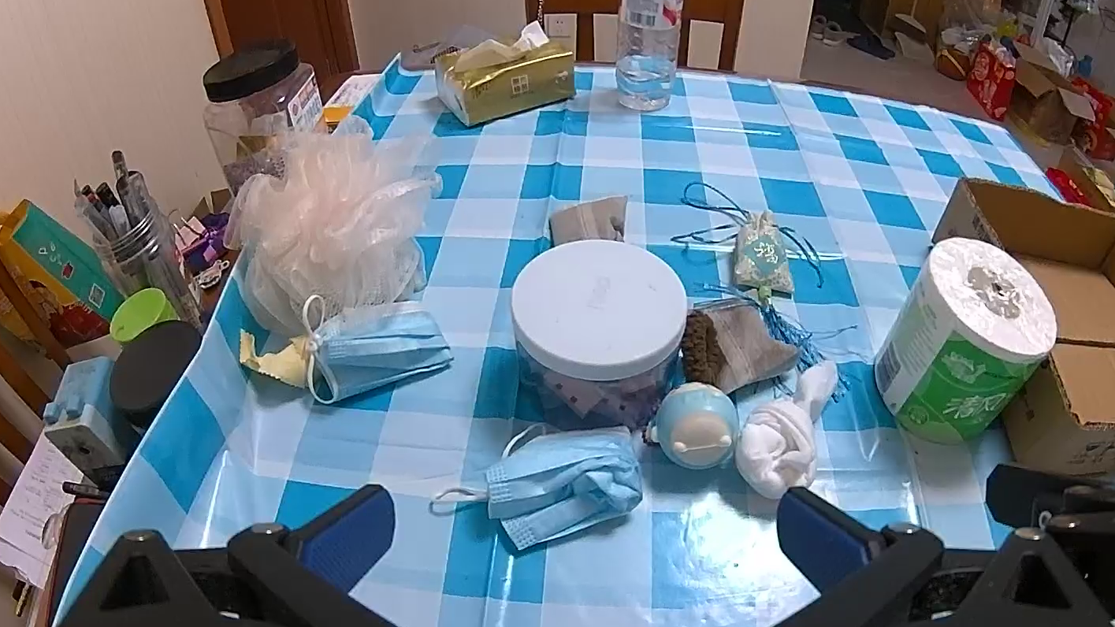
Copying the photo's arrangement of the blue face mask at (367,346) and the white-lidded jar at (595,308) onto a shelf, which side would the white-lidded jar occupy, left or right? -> Right
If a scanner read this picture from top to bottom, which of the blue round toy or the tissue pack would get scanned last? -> The blue round toy
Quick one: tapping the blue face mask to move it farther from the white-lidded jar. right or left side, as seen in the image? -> Right
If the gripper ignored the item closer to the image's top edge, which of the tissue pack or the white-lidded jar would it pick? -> The white-lidded jar
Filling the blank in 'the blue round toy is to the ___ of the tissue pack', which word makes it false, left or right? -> Left
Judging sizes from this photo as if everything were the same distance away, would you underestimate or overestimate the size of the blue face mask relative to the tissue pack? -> Overestimate
